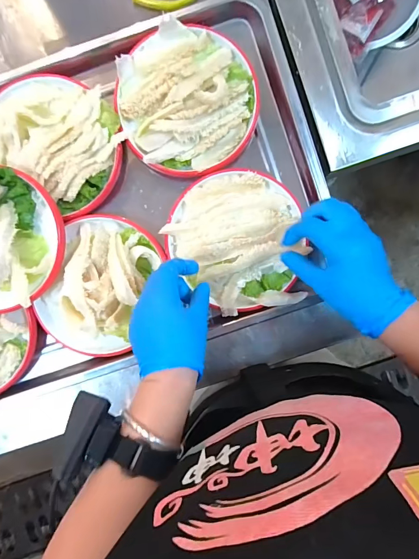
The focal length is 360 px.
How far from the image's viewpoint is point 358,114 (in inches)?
18.49

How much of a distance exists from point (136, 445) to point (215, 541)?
0.149 meters

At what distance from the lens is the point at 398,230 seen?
47.26 inches

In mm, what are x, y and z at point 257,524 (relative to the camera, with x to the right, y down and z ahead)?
(23, 117, 173)

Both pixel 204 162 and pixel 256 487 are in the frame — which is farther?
pixel 204 162

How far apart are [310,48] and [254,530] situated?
1.686 ft

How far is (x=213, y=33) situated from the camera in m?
0.433

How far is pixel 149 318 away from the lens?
0.363 m

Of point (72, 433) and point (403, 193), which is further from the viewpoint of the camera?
point (403, 193)

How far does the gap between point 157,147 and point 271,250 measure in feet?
0.617

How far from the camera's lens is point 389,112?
0.470 metres

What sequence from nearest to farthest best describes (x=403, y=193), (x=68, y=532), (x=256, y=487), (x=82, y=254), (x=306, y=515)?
(x=306, y=515), (x=256, y=487), (x=68, y=532), (x=82, y=254), (x=403, y=193)

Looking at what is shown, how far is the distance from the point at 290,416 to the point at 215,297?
0.211m

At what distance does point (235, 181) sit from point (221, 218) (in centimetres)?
4.9

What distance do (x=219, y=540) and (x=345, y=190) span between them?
1.206 metres

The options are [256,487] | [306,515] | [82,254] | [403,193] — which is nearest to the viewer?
[306,515]

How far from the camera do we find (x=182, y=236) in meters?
0.446

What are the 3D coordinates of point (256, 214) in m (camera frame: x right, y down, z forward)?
(0.058, -0.079, 0.442)

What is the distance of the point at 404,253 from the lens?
1.215 meters

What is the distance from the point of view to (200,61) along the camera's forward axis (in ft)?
1.447

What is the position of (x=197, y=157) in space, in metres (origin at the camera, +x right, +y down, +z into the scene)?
(-0.015, -0.151, 0.446)

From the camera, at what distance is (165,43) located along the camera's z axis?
1.403 ft

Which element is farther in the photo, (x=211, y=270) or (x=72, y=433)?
(x=211, y=270)
